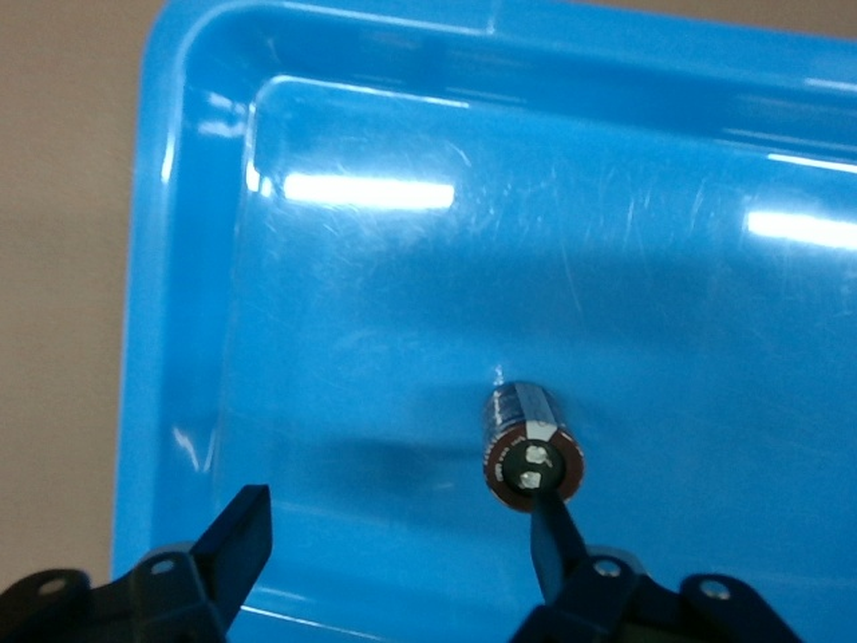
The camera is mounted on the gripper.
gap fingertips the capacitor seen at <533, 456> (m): 0.047
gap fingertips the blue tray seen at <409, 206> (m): 0.108
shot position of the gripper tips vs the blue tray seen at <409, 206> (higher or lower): lower
